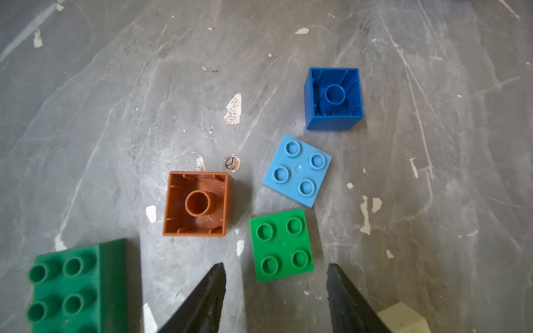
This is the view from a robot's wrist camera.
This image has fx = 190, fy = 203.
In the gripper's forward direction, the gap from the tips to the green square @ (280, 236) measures 0.016 m.
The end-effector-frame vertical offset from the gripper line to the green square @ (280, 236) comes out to 0.008 m up.
